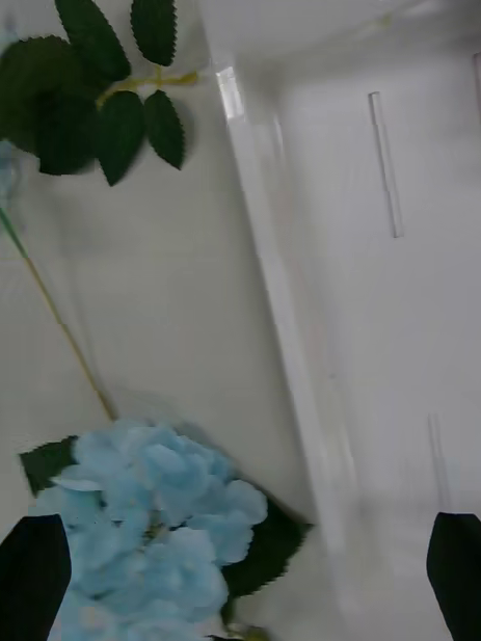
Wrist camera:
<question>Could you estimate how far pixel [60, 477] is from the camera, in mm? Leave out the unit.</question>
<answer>282</answer>
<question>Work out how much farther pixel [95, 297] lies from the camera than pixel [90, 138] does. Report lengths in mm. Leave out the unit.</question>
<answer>43</answer>
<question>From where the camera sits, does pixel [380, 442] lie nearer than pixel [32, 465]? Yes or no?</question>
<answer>yes</answer>
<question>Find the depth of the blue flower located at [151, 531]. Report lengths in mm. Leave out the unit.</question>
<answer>279</answer>
